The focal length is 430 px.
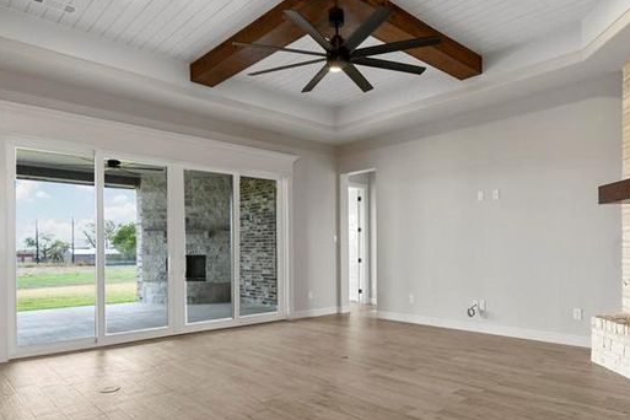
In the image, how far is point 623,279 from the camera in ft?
13.3

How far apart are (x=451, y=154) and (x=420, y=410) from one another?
4.11 meters

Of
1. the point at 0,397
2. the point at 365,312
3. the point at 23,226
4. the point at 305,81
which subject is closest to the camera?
the point at 0,397

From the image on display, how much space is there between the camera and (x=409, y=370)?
3762 mm

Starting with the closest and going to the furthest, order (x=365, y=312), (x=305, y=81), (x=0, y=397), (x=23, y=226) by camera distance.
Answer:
(x=0, y=397)
(x=23, y=226)
(x=305, y=81)
(x=365, y=312)

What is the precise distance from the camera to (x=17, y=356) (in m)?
4.67

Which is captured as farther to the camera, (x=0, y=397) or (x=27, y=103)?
(x=27, y=103)

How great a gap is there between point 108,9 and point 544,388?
5041mm

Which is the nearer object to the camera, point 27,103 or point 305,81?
point 27,103

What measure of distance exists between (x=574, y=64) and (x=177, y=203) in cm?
490

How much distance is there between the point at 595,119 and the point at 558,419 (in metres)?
3.47

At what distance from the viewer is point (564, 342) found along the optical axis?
15.0ft

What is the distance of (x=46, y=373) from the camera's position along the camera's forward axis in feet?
13.4

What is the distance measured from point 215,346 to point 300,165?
136 inches

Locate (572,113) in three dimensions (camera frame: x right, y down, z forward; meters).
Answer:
(2.95, -1.07, 4.80)

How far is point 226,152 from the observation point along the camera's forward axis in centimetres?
647

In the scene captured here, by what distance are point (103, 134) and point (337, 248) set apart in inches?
156

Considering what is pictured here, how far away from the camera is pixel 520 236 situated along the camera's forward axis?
16.9 feet

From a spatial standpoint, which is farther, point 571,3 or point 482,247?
point 482,247

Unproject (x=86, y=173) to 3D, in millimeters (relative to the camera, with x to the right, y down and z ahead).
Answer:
(-2642, -380, 5433)

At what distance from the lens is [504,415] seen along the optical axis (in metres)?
2.63

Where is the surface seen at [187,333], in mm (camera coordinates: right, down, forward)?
(-1665, 1676, 5799)

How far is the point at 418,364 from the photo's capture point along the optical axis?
396 centimetres
